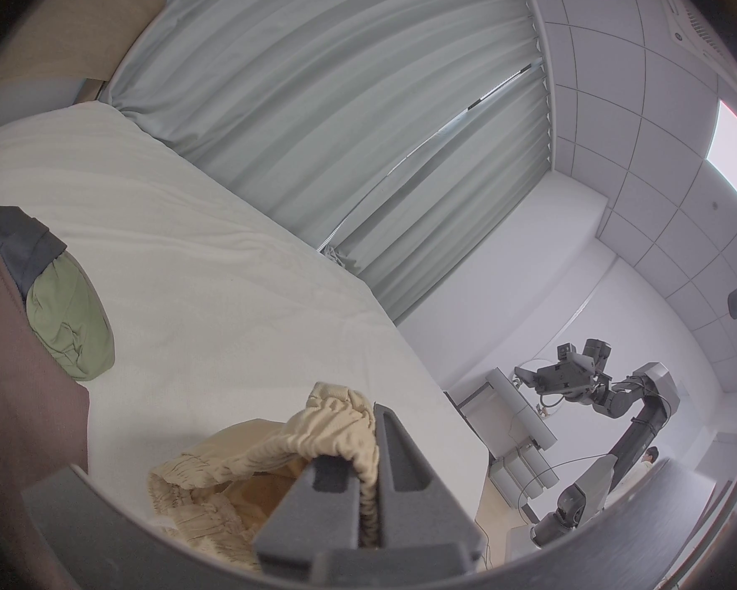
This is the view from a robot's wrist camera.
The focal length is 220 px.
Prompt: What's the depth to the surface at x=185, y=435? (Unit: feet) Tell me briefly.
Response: Looks like 0.5 ft.

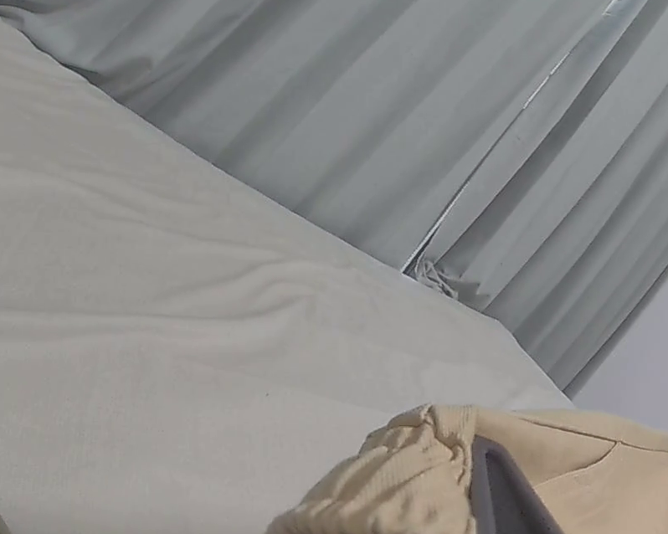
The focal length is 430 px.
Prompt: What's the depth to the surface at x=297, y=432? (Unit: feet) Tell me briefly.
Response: Looks like 1.4 ft.

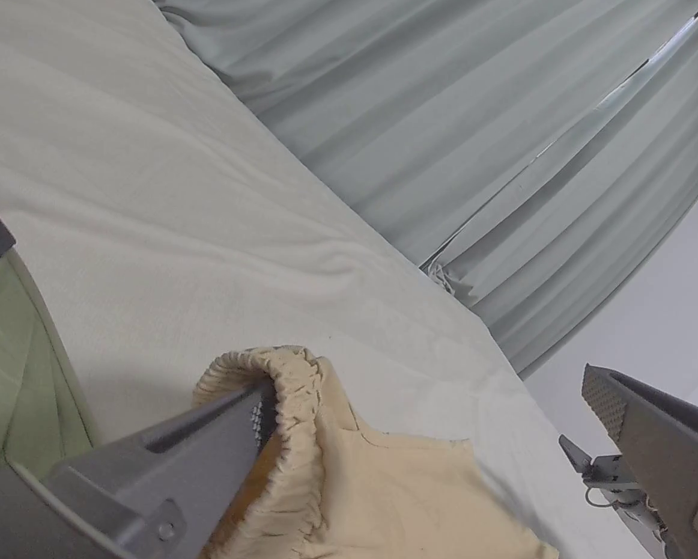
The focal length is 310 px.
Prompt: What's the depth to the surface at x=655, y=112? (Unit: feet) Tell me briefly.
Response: Looks like 2.9 ft.

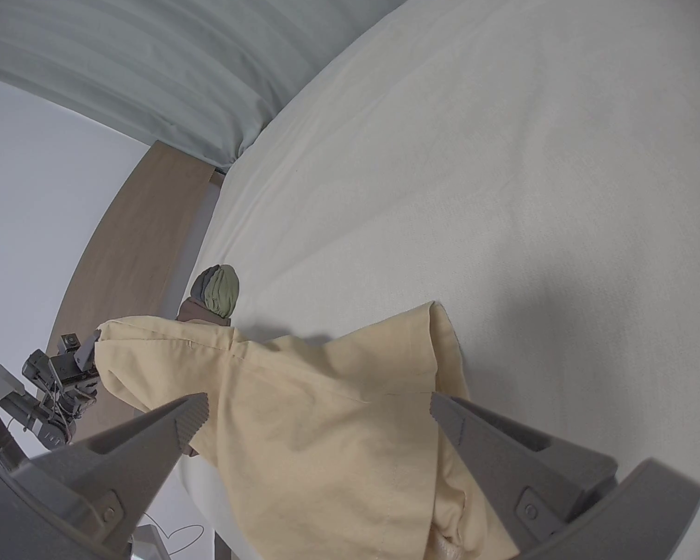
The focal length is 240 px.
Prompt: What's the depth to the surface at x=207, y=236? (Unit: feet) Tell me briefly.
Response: Looks like 3.1 ft.

